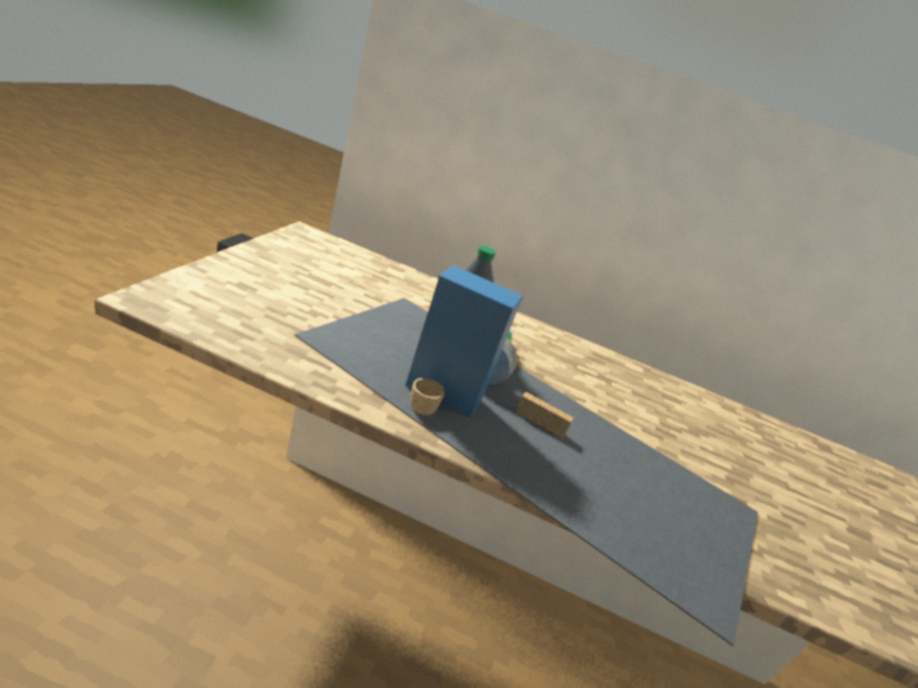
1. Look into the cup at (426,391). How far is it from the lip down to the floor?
Around 3.1 centimetres.
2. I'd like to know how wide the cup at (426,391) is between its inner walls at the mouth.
Around 4.1 centimetres.
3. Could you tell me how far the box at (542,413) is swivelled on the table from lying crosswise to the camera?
Around 27°.
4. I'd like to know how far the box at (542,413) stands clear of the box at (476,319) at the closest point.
Around 5.5 centimetres.
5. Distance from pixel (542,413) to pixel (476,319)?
Around 19.4 centimetres.
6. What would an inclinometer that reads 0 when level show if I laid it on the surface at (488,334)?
Around 90°.
